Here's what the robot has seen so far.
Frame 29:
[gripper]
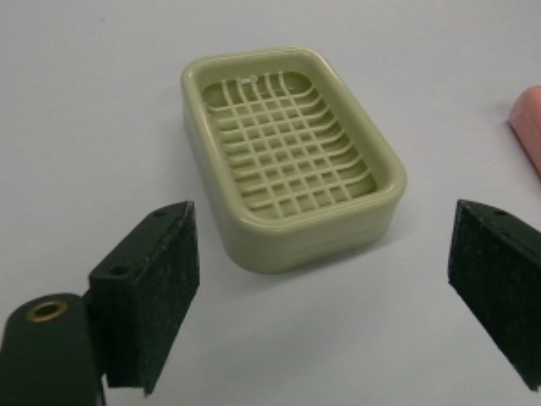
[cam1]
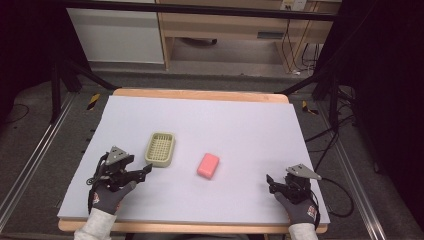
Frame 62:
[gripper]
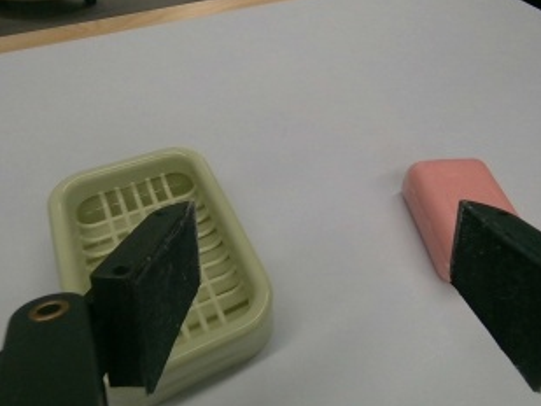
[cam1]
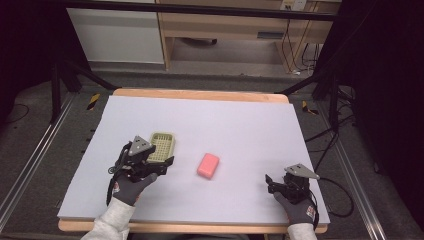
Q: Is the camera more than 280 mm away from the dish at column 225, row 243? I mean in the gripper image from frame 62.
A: no
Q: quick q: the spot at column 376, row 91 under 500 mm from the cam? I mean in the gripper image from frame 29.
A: yes
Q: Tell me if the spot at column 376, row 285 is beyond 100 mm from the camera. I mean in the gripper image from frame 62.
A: yes
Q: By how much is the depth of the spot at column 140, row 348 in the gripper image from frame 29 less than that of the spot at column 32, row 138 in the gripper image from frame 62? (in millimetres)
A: 202
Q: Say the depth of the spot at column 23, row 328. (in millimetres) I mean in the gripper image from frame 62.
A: 62
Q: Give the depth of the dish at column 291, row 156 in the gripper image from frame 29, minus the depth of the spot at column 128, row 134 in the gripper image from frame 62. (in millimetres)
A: -86
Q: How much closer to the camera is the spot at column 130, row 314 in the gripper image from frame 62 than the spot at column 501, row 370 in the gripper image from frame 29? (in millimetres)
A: 85
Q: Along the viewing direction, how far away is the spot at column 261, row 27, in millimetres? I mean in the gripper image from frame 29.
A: 297
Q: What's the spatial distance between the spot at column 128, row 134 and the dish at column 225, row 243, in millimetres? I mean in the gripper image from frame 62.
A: 134
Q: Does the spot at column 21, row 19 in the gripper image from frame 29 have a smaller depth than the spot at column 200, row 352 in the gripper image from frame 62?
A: no
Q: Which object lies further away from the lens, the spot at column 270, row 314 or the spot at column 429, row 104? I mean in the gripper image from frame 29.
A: spot at column 429, row 104
